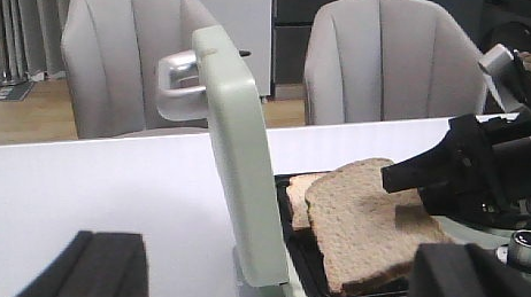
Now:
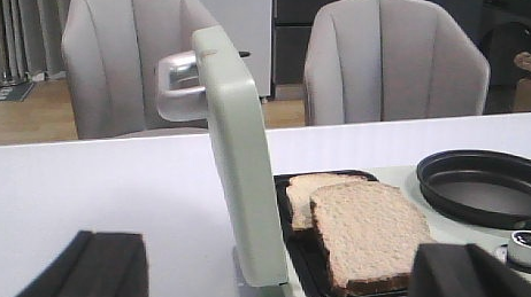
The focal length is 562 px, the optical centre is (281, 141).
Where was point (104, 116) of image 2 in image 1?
[103, 116]
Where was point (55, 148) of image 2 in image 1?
[55, 148]
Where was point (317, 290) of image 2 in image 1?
[318, 290]
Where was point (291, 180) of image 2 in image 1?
[291, 180]
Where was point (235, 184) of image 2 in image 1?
[235, 183]
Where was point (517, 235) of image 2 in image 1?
[518, 235]
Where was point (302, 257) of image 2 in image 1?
[302, 256]
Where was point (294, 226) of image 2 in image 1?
[295, 226]
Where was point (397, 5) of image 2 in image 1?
[397, 4]
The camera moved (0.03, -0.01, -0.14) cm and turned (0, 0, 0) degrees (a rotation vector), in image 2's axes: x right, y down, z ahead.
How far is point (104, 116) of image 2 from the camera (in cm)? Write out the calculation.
Same point in image 1: (103, 116)
Lens distortion: small
With the camera's turn undone = (103, 116) rotated by (0, 0, 0) degrees = (103, 116)
Disparity in x = 103 - 104 = -1 px, too small to triangulate
Estimated depth ≈ 166.2 cm
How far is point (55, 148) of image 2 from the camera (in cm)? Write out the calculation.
Same point in image 1: (55, 148)
Lens distortion: small
With the camera's turn undone = (55, 148) rotated by (0, 0, 0) degrees = (55, 148)
Disparity in x = 55 - 55 = 0 px, too small to triangulate
Estimated depth ≈ 87.9 cm
